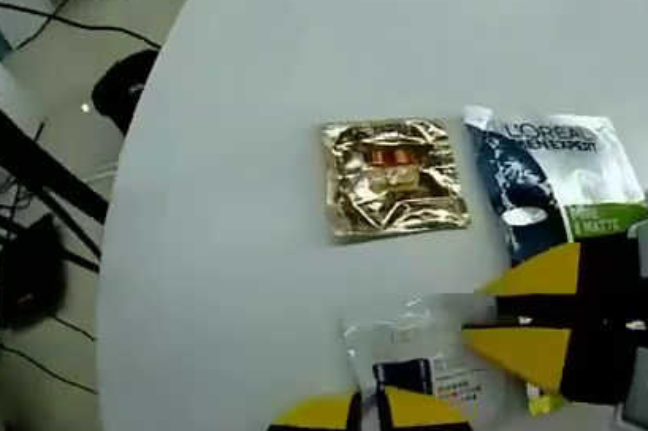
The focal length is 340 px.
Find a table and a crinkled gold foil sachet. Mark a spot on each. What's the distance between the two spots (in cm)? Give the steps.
Table: pixel (363, 27), depth ≈ 19.4 cm
Crinkled gold foil sachet: pixel (390, 176), depth ≈ 15.3 cm
Gap in the image plane ≈ 11.4 cm
Depth gap = 19.4 - 15.3 = 4.1 cm
Distance = √(gap in the image plane² + depth gap²) = √(11.4² + 4.1²) = 12.1 cm
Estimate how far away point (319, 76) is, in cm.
17.5
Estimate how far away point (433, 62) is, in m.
0.184
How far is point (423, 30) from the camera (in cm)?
19.6
